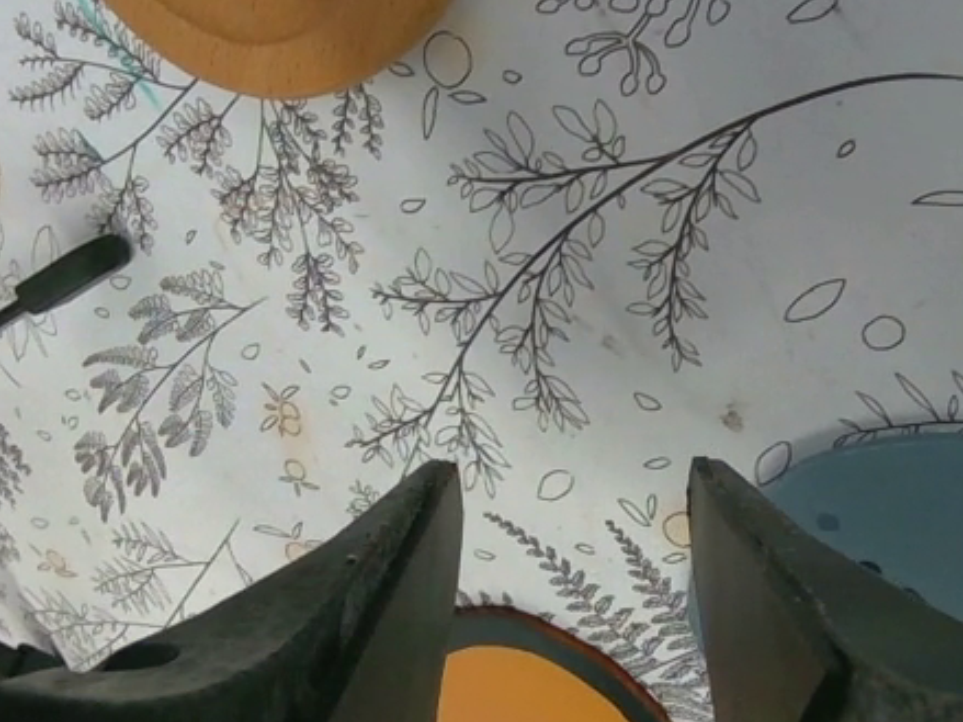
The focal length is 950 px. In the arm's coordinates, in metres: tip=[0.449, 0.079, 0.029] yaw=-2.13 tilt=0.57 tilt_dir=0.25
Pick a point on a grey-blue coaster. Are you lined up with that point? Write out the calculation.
Grey-blue coaster: pixel (961, 514)
Spot straight below the gripper: (635, 406)
Offset right in the image ≈ 0.056 m
Offset up in the image ≈ -0.006 m
Image right, in the arm's axes = (cos(yaw), sin(yaw)) = (cos(-2.13), sin(-2.13)) = (-0.531, -0.848)
Image up, in the arm's axes = (-sin(yaw), cos(yaw)) = (0.848, -0.531)
Move = offset right × image right + offset up × image up = 0.056 × (-0.531, -0.848) + (-0.006) × (0.848, -0.531) = (-0.035, -0.044) m
Target = tip + move = (0.449, 0.079) + (-0.035, -0.044) = (0.414, 0.035) m
Distance to move = √((-0.035)² + (-0.044)²) = 0.056 m
Lined up (within 0.02 m)? 0.056 ≥ 0.02, so no
